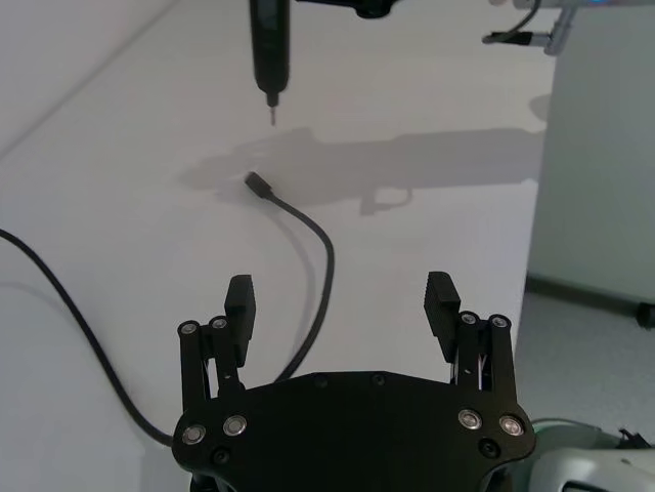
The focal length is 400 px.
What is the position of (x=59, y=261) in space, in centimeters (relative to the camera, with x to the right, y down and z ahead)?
(-21.3, 1.1, 31.8)

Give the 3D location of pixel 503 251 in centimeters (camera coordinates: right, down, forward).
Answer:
(12.9, 0.3, 29.4)

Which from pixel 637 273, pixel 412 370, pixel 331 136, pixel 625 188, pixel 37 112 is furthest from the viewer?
pixel 637 273

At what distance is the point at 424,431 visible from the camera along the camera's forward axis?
0.095 meters

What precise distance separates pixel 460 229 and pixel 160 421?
241 millimetres

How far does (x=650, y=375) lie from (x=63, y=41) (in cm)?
139.0

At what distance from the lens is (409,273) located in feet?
0.936

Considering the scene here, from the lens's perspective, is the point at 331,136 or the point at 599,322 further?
the point at 599,322

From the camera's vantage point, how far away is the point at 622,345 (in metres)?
1.065

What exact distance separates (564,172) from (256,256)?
0.846 meters

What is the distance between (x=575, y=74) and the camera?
0.756m

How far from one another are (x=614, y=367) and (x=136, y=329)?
1.187 metres

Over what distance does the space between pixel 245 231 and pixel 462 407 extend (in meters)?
0.245

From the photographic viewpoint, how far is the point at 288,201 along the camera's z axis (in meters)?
0.336

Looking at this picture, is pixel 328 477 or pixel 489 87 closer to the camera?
pixel 328 477

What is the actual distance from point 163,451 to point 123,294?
0.122 metres

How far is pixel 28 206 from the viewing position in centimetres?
36.5

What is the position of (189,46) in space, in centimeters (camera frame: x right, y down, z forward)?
(-19.0, -27.9, 55.5)

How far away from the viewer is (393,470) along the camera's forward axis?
3.43 inches

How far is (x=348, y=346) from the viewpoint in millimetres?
252

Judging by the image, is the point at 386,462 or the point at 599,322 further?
the point at 599,322

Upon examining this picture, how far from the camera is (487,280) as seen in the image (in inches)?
11.01

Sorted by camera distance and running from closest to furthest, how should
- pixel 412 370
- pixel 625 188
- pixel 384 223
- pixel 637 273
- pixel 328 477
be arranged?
pixel 328 477, pixel 412 370, pixel 384 223, pixel 625 188, pixel 637 273
